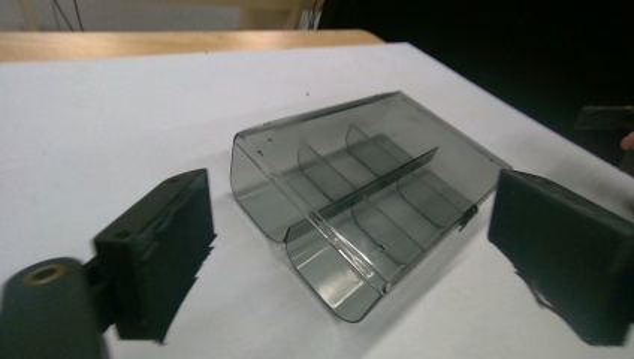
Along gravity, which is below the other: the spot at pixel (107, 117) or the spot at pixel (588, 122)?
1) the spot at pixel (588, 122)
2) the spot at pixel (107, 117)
2)
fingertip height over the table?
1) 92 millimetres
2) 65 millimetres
1)
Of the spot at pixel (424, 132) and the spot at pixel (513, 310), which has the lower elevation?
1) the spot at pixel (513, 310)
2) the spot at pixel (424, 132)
1)
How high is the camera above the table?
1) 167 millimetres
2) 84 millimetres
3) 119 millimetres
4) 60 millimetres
1)
